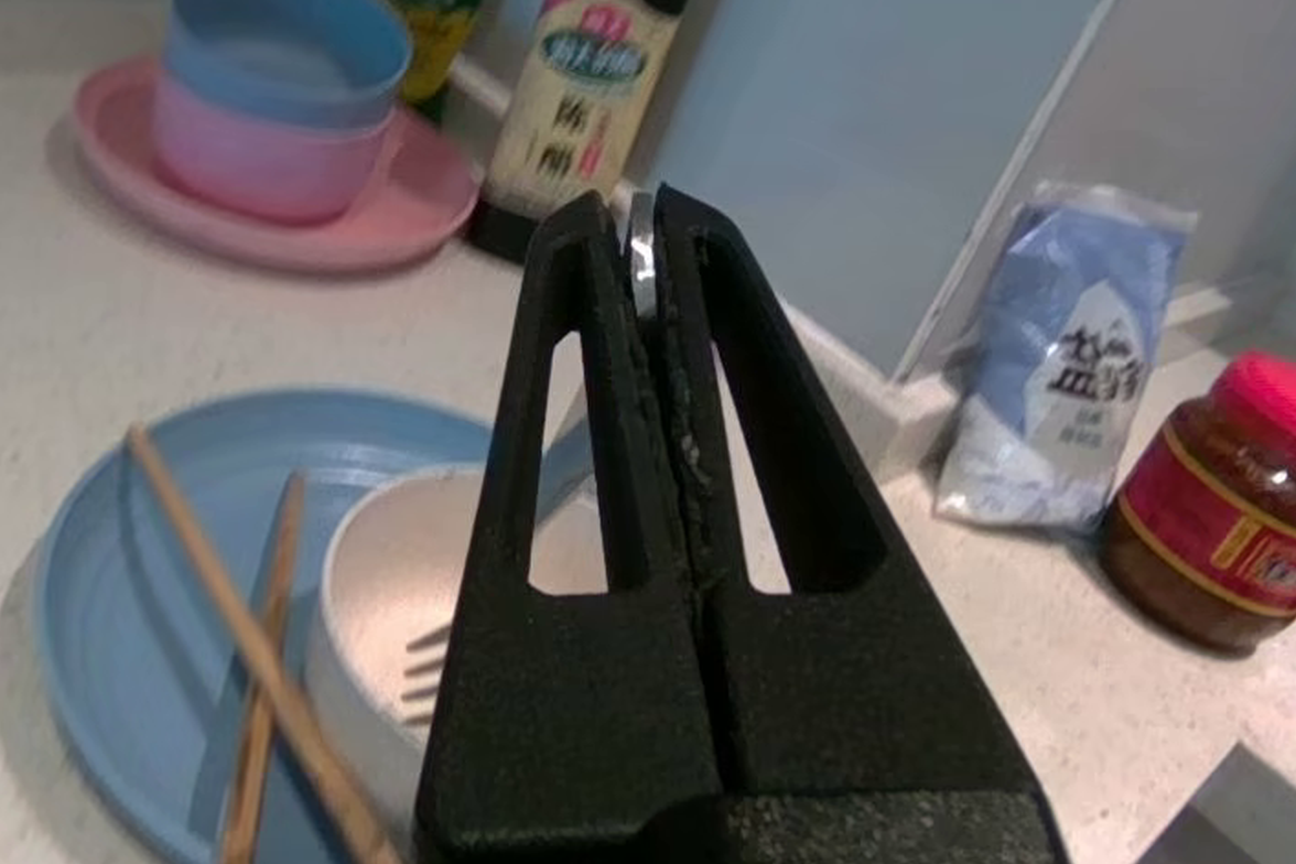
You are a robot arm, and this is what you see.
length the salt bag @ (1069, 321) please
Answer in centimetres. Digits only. 16
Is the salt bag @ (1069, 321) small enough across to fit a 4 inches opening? yes
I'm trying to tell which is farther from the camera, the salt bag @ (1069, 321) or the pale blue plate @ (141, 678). salt bag
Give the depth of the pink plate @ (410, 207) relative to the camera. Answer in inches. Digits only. 24
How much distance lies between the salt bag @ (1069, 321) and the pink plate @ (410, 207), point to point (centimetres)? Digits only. 32
